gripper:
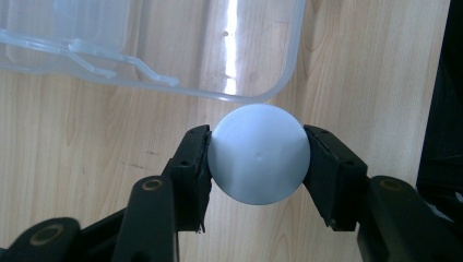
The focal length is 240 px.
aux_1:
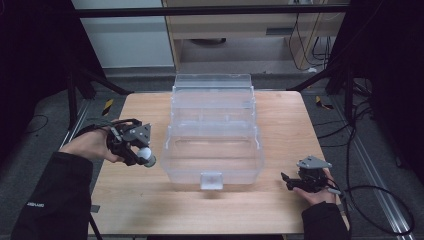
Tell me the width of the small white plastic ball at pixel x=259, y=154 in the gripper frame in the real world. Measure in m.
About 0.040 metres.
